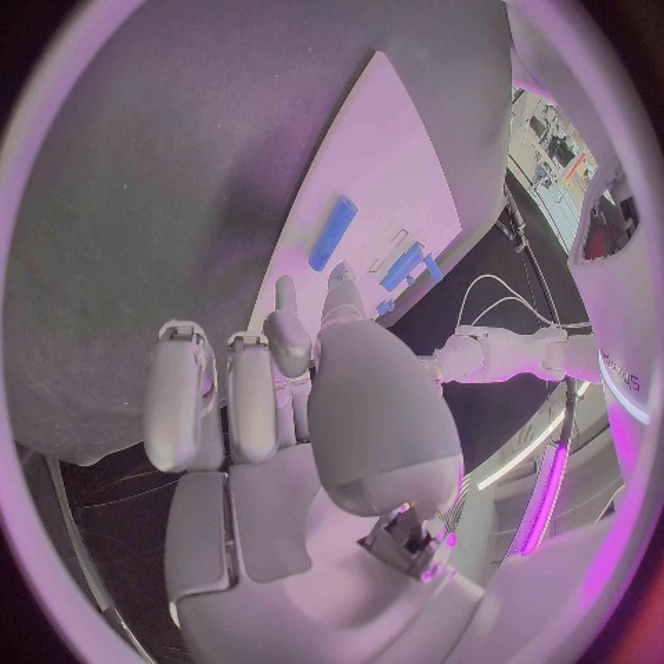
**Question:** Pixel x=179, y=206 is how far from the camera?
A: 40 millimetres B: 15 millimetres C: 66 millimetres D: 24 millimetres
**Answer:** C

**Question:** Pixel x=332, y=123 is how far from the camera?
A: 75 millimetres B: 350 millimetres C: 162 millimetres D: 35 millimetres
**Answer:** A

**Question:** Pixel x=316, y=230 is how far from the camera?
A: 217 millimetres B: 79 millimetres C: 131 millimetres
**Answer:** C

